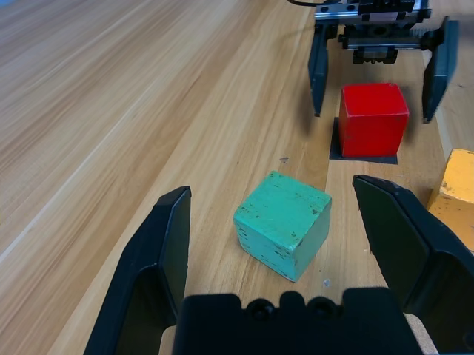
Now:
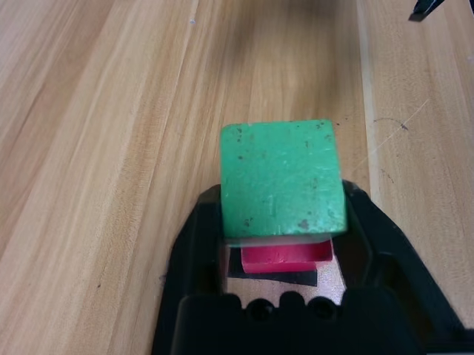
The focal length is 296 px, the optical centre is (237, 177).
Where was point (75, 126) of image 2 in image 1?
[220, 93]
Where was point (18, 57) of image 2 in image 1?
[184, 65]
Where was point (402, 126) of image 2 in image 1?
[459, 87]
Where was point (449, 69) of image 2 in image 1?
out of view
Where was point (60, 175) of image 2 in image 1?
[210, 115]
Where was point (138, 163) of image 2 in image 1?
[262, 109]
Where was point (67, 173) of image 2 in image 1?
[215, 114]
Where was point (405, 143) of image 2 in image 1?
[463, 95]
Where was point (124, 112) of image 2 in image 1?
[252, 86]
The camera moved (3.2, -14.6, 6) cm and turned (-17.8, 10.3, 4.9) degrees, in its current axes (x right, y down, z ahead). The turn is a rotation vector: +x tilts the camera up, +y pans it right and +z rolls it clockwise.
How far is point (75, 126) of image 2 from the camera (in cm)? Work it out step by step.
Same point in image 1: (220, 93)
Lens distortion: small
With the camera's turn undone = (220, 93) rotated by (17.8, -10.3, -4.9) degrees = (145, -20)
Disparity in y = -20 − 126 = -146 px
Pixels from centre = -20 − 177 = -197 px
Depth = (focal length × move down − pixels from centre × move ahead) ÷ disparity = (296 × (-14.6) − (-197) × 6) ÷ (-146) = (-4321.6 − (-1182)) ÷ (-146) = -3139.6 ÷ (-146) = 21.5 cm
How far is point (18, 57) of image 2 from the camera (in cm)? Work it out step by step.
Same point in image 1: (184, 65)
Lens distortion: small
With the camera's turn undone = (184, 65) rotated by (17.8, -10.3, -4.9) degrees = (92, -61)
Disparity in y = -61 − 57 = -118 px
Pixels from centre = -61 − 177 = -238 px
Depth = (focal length × move down − pixels from centre × move ahead) ÷ disparity = (296 × (-14.6) − (-238) × 6) ÷ (-118) = (-4321.6 − (-1428)) ÷ (-118) = -2893.6 ÷ (-118) = 24.5 cm
